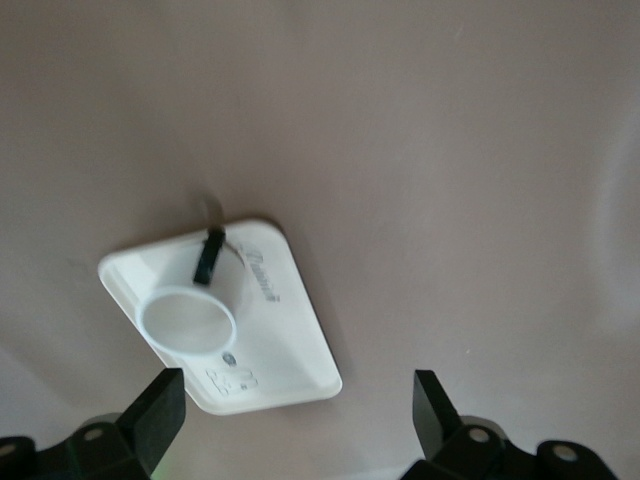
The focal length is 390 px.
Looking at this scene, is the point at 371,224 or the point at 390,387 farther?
the point at 390,387

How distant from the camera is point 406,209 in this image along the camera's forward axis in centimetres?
39.7

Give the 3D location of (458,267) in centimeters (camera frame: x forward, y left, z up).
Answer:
(43.7, -15.3, -2.6)

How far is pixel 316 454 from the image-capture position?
0.663m

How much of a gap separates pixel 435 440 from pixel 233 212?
320 mm

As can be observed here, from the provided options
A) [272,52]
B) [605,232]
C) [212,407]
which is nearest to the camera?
[272,52]

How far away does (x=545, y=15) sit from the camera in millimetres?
300

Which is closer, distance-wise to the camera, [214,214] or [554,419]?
[214,214]

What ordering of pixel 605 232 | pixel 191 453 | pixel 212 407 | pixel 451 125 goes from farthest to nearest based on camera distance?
pixel 191 453
pixel 212 407
pixel 605 232
pixel 451 125

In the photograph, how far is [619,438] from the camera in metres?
0.635

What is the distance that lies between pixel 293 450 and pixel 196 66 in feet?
1.982

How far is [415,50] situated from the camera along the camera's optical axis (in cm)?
31.4

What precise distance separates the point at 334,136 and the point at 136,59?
17.7 centimetres

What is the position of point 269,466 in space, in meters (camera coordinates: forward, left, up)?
(0.686, 0.096, -0.396)

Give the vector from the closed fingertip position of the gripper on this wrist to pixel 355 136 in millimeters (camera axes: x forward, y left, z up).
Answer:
(190, -40, 161)

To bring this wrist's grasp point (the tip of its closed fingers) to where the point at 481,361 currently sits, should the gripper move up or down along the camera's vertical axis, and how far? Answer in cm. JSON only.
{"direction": "down", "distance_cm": 9.8}

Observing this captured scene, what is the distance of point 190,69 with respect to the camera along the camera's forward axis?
0.321 metres

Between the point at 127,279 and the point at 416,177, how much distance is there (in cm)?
33.9

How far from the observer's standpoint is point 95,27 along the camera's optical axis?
0.303 meters

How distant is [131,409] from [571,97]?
39.2 cm

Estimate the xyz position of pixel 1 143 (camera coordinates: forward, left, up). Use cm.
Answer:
(35.5, 29.7, 9.3)

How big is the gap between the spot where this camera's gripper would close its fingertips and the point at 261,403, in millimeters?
453

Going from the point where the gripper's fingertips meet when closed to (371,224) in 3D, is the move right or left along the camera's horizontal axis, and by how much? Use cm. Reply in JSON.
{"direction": "right", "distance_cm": 6.1}

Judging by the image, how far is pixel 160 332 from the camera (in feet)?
1.271

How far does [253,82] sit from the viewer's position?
328mm

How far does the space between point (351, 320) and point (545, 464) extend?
15.51 inches

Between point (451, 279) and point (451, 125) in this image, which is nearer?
point (451, 125)
